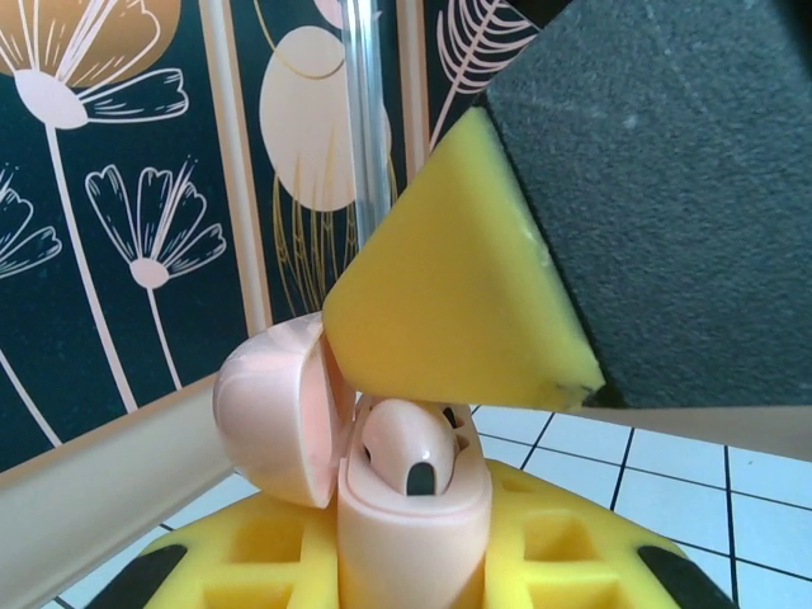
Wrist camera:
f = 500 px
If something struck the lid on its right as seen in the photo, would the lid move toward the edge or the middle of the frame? the edge
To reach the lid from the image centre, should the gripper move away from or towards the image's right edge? away from
